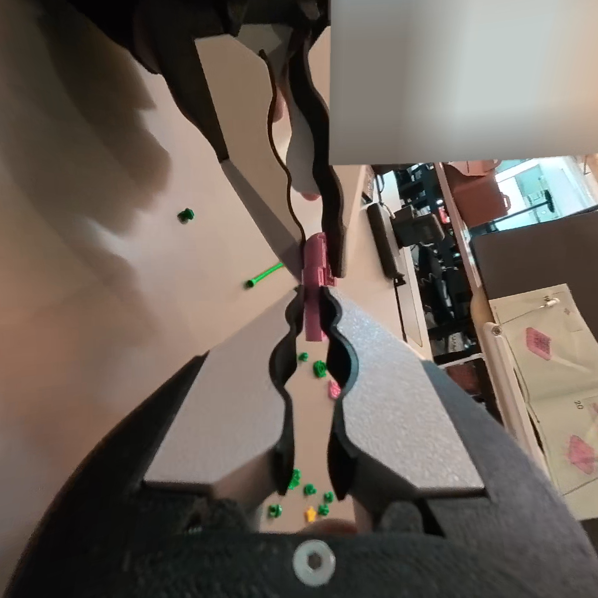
Is it the surface at (68, 312) or the surface at (218, 386) that's closer to the camera?
[a] the surface at (68, 312) [b] the surface at (218, 386)
-> b
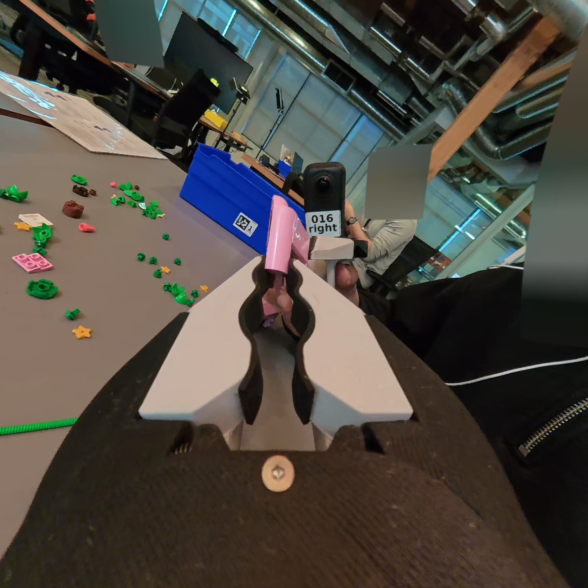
Is it the surface at (312, 216) or the surface at (77, 250) that's closer to the camera?
[a] the surface at (312, 216) [b] the surface at (77, 250)
-> b
